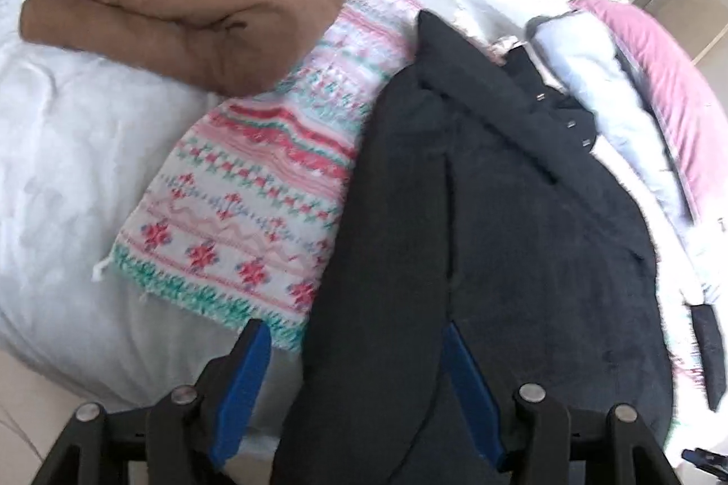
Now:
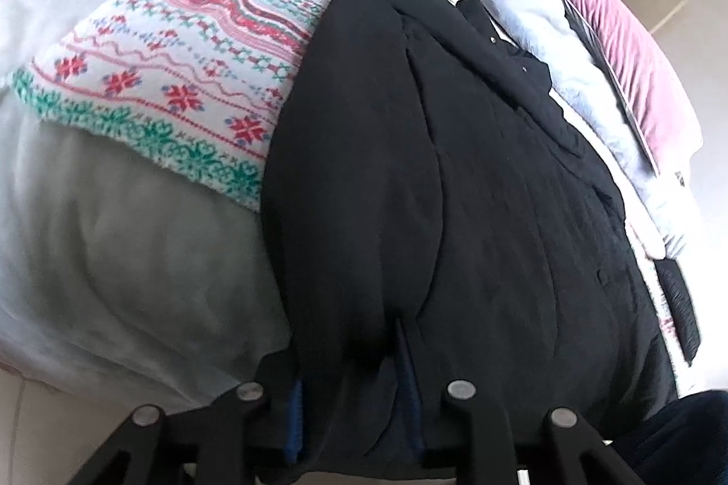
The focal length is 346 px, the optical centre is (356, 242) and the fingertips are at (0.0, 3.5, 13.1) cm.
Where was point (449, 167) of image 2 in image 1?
[464, 299]
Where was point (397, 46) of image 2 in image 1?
[435, 156]
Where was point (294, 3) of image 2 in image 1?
[342, 108]
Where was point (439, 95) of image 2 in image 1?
[469, 207]
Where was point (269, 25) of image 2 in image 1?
[319, 154]
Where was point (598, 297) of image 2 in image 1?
[596, 383]
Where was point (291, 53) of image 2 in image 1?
[338, 187]
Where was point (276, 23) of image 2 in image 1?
[325, 150]
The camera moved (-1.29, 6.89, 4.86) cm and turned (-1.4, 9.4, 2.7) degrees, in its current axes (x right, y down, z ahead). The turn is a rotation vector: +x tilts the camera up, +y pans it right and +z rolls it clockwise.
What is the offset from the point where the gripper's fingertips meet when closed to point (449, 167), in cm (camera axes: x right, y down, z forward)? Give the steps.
In image 1: (464, 299)
Lens distortion: small
Corrected for the turn = (464, 299) rotated by (1.4, -9.4, -2.7) degrees = (406, 285)
Disparity in y = 285 - 167 = 118 px
Pixels from centre = 285 - 242 = 43 px
Depth = (focal length × move down - pixels from centre × move ahead) / disparity = (346 × 6.89 - 43 × 4.86) / 118 = (2383.94 - 208.98) / 118 = 2174.96 / 118 = 18.4 cm
Right of the camera ≈ 5.2 cm
Down from the camera ≈ -4.2 cm
Offset = (right, down, depth) - fingertips = (5.2, -4.2, 18.4) - (0.0, 3.5, 13.1) = (5.2, -7.7, 5.3) cm
Between the fingers? no
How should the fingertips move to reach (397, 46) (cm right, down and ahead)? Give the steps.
In image 1: (435, 156)
Lens distortion: too large to triangulate
Depth by eye ≈ 21.8 cm
Right of the camera ≈ 3.0 cm
Down from the camera ≈ -14.1 cm
Offset = (right, down, depth) - fingertips = (3.0, -14.1, 21.8) - (0.0, 3.5, 13.1) = (3.0, -17.6, 8.7) cm
Between the fingers? no
